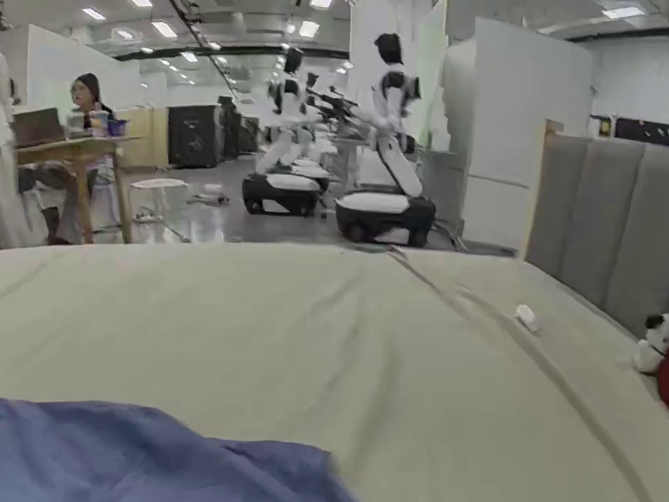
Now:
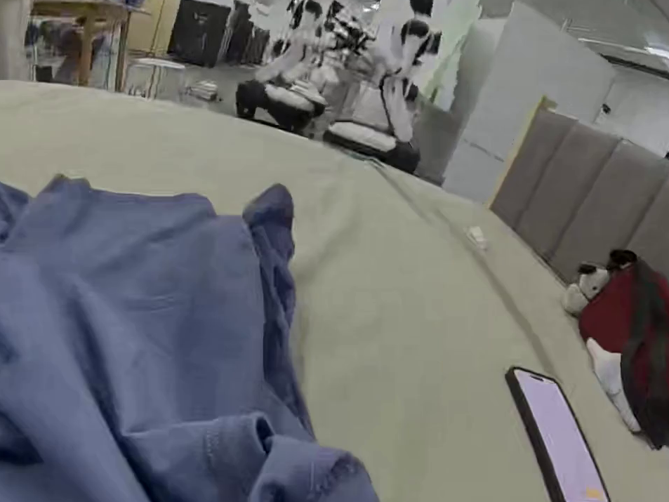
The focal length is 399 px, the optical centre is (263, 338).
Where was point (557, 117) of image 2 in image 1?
[568, 140]
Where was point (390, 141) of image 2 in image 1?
[402, 201]
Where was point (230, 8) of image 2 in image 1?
[215, 106]
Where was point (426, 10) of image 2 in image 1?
[397, 58]
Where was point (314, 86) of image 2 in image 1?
[314, 161]
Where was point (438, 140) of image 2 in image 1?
[447, 181]
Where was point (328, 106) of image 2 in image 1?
[332, 177]
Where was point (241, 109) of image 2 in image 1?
[250, 205]
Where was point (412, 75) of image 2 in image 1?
[404, 128]
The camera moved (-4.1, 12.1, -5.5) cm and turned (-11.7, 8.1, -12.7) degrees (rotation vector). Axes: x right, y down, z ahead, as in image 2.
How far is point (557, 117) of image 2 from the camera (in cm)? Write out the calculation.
Match in image 1: (568, 140)
Lens distortion: too large to triangulate
Depth ≈ 71.5 cm
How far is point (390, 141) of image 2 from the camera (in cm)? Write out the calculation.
Match in image 1: (402, 201)
Lens distortion: too large to triangulate
Depth ≈ 250.7 cm
